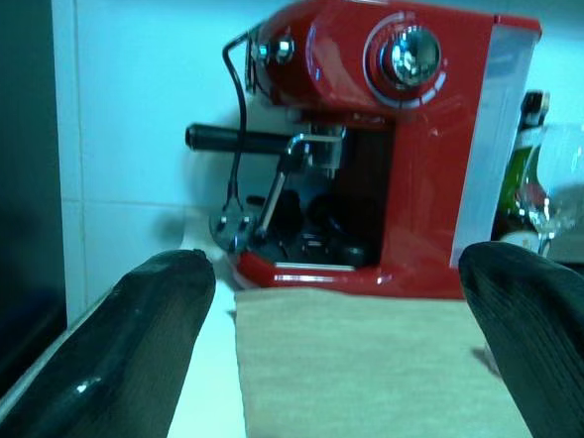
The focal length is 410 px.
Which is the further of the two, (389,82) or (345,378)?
(389,82)

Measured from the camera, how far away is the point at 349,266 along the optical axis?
38.5 centimetres

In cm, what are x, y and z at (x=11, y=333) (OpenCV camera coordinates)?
(-26.6, 10.9, 38.8)

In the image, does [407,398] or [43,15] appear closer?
[407,398]

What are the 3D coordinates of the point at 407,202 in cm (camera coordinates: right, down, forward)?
(10.6, -1.5, 36.2)

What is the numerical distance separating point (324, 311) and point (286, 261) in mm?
62

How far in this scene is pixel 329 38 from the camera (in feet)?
1.037

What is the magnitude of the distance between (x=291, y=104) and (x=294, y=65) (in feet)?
0.157

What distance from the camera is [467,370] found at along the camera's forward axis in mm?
293

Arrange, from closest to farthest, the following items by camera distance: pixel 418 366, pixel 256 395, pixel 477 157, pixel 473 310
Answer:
pixel 473 310 → pixel 256 395 → pixel 418 366 → pixel 477 157

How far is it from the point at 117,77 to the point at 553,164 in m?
0.543

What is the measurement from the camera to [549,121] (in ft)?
1.938

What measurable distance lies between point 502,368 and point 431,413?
187mm

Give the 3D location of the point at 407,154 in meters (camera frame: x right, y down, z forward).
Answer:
(0.103, -0.057, 0.352)

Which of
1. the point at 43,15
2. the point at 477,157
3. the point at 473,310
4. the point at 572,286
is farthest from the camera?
the point at 43,15

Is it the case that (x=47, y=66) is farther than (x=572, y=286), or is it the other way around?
(x=47, y=66)

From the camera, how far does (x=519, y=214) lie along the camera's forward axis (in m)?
0.481

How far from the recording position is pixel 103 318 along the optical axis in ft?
0.217

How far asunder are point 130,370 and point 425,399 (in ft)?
0.800

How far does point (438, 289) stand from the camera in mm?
382

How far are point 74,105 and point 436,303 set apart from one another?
1.640 feet

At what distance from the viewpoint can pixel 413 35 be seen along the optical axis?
316 mm

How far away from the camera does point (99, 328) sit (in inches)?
2.52
